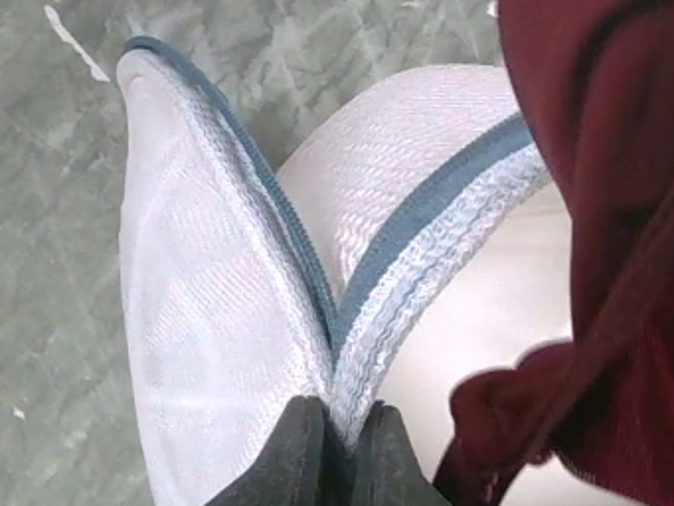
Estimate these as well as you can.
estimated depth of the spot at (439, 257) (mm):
142
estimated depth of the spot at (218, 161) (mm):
161
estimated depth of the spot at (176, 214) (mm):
173
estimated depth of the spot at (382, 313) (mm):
139
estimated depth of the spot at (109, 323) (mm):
282
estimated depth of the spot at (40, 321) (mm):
280
